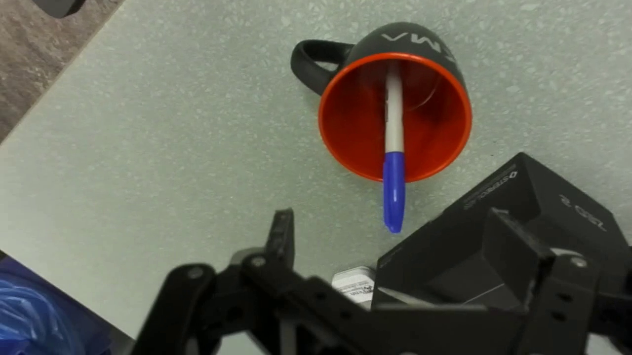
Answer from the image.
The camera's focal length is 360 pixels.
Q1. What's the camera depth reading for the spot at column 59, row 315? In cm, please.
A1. 127.3cm

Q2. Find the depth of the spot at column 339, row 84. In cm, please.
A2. 23.6cm

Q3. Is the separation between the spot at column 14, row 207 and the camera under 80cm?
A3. Yes

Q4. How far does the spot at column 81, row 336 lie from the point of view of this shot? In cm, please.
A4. 132.5cm

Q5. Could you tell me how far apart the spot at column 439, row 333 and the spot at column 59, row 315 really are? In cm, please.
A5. 157.6cm

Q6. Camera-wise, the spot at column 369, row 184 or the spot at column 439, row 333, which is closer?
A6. The spot at column 439, row 333

